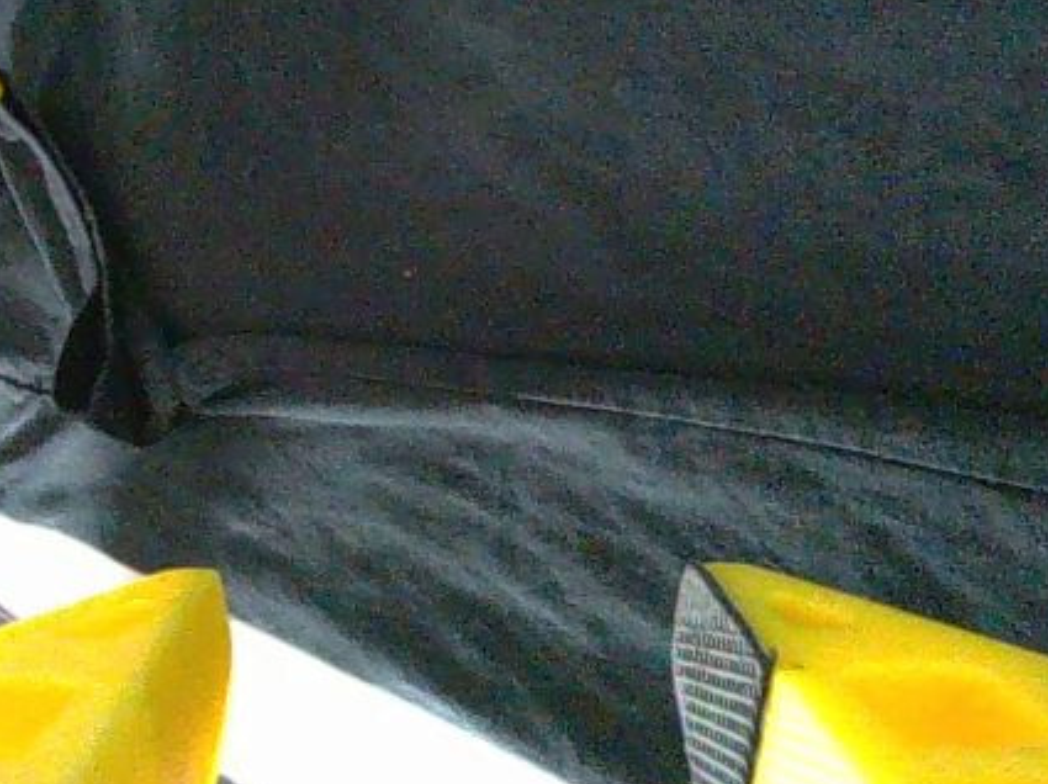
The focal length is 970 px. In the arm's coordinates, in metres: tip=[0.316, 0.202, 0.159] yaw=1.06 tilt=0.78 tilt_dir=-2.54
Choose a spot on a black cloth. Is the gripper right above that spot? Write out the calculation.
Black cloth: at (632, 114)
Where the gripper would land: (914, 345)
Offset right in the image ≈ -0.066 m
Offset up in the image ≈ 0.047 m
Image right, in the arm's axes = (cos(yaw), sin(yaw)) = (cos(1.06), sin(1.06)) = (0.489, 0.872)
Image up, in the arm's axes = (-sin(yaw), cos(yaw)) = (-0.872, 0.489)
Move = offset right × image right + offset up × image up = -0.066 × (0.489, 0.872) + 0.047 × (-0.872, 0.489) = (-0.073, -0.035) m
Goal = tip + move = (0.316, 0.202) + (-0.073, -0.035) = (0.243, 0.167) m
Length of the move = √((-0.073)² + (-0.035)²) = 0.081 m
Lined up (within 0.02 m)? 0.081 ≥ 0.02, so no
